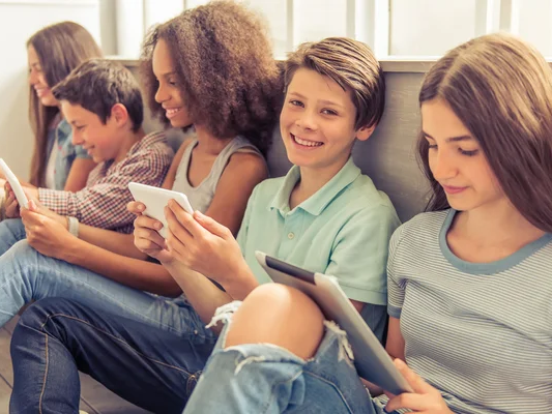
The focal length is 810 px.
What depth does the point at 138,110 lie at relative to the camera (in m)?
2.33

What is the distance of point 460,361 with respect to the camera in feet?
4.03

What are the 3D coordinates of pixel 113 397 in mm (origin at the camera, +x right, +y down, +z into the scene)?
(-383, 451, 1913)

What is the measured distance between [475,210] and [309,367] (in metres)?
0.38

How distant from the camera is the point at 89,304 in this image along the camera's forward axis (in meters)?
1.66

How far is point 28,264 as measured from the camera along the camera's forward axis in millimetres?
1671

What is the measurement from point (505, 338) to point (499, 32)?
0.46 m

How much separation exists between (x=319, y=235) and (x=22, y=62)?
1956mm

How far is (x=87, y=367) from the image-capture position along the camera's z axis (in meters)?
1.61

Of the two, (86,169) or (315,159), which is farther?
(86,169)

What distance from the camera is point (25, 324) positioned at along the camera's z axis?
1.57 metres

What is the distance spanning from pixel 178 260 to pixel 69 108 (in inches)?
35.5

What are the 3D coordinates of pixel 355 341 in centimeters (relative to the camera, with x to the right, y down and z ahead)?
(11, 18, 110)

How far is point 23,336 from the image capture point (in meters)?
1.56

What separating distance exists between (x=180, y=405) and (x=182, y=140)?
0.90m

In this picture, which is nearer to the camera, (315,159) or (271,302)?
(271,302)

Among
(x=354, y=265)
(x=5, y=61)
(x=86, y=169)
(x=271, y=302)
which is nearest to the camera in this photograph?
(x=271, y=302)

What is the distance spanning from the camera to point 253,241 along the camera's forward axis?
1638 millimetres

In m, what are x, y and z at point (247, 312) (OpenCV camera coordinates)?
(-0.04, 0.14, 1.08)

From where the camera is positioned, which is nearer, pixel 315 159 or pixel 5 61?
pixel 315 159

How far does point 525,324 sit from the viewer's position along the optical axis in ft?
3.76

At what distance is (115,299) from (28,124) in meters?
1.64

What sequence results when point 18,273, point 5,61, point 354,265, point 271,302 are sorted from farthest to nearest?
point 5,61 > point 18,273 > point 354,265 > point 271,302
